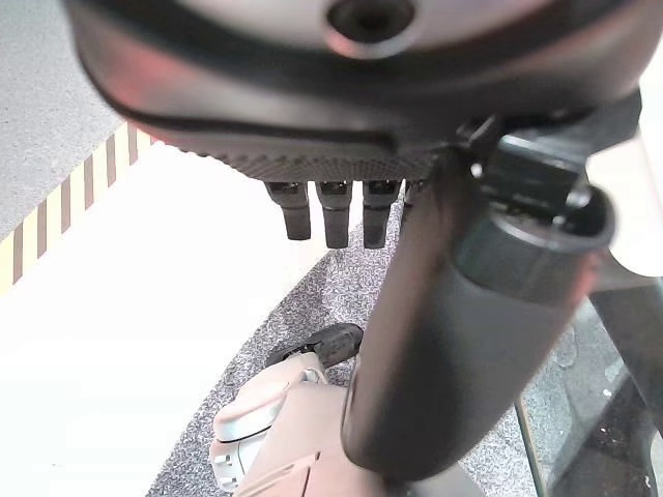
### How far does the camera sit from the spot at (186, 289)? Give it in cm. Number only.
55.7

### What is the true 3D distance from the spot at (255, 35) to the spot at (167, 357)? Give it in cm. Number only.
60.3

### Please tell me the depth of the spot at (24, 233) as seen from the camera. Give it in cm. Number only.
55.0

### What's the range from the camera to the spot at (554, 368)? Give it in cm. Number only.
60.5

